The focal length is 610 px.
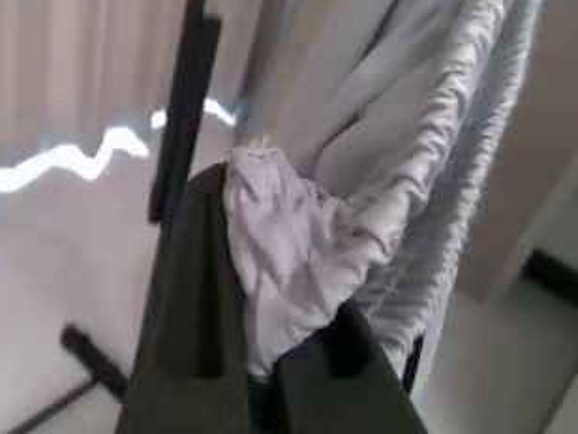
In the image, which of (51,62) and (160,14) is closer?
(51,62)

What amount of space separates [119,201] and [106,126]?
0.233 meters

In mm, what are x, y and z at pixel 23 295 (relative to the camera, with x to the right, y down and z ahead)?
(-555, 167, 1219)

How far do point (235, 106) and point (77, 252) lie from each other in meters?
0.793

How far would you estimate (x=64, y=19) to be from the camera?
133.6 centimetres

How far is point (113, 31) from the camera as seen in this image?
1.464 m

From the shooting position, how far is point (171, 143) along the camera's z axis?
0.774 metres

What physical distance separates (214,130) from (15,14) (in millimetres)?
806

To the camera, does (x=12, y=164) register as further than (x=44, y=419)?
Yes

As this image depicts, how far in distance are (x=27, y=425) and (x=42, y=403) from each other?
0.054m

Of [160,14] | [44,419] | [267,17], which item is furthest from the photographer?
[267,17]

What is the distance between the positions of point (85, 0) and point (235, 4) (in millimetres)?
593

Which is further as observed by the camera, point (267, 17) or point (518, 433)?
point (267, 17)

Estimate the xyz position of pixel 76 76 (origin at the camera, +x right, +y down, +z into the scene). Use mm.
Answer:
(-525, -350, 1448)

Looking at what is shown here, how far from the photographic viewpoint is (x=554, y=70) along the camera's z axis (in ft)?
4.520

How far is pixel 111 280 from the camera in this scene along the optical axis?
1323mm

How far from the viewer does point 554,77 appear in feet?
4.544

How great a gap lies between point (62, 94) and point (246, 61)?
0.627 metres

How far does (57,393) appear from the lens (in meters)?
1.082

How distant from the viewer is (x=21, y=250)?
131.1 centimetres

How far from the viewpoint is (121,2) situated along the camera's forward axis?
143.8 cm

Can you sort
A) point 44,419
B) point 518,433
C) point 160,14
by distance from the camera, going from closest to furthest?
point 44,419 < point 518,433 < point 160,14

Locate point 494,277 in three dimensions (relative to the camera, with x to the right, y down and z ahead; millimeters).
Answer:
(493, 145, 1609)
